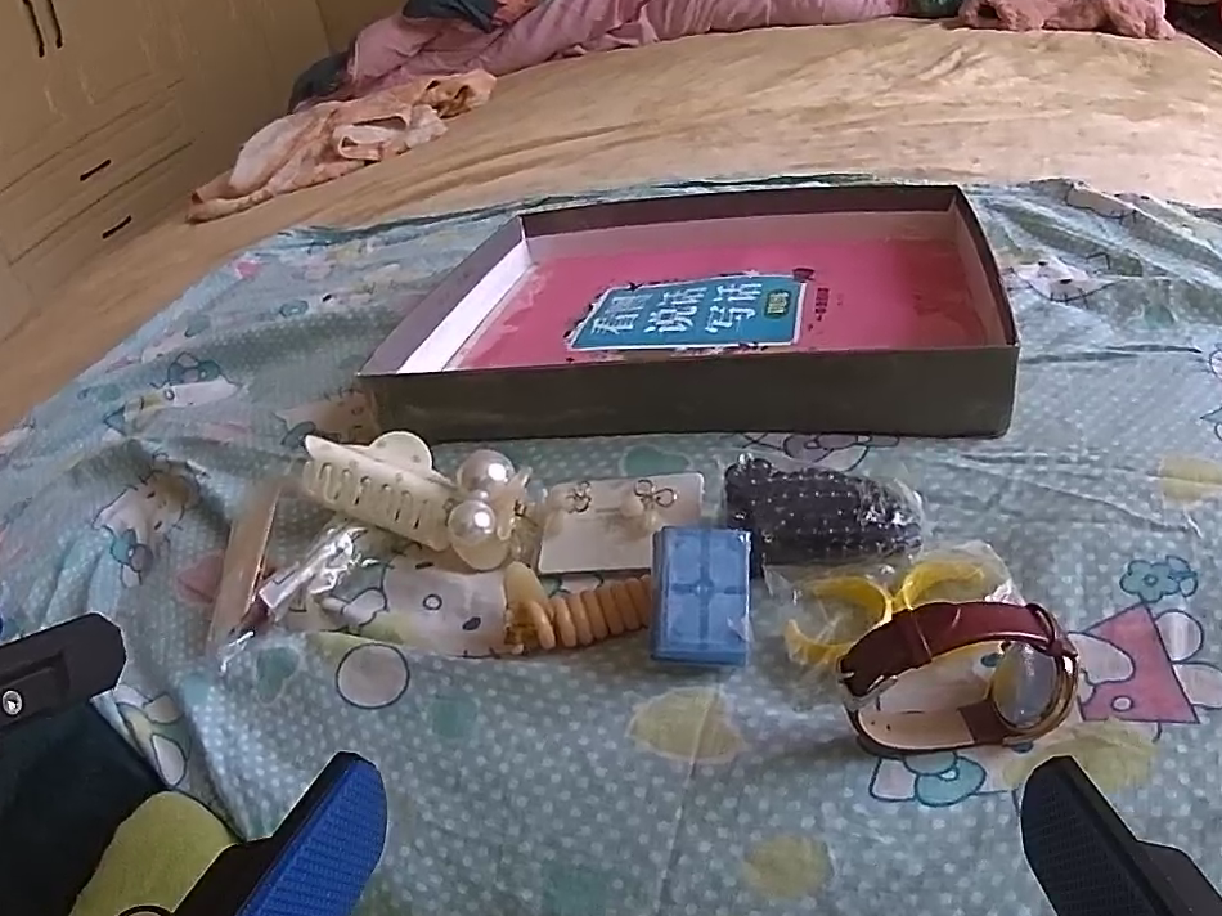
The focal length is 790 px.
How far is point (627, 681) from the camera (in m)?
0.258
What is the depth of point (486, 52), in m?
1.357
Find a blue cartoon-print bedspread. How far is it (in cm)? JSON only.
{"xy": [592, 876], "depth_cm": 21.9}
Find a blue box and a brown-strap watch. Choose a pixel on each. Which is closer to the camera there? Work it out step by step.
Blue box: at (699, 562), depth ≈ 25.1 cm
Brown-strap watch: at (1034, 678), depth ≈ 22.6 cm
Depths: 22.6 < 25.1
Closer: brown-strap watch
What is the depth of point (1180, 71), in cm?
87.3
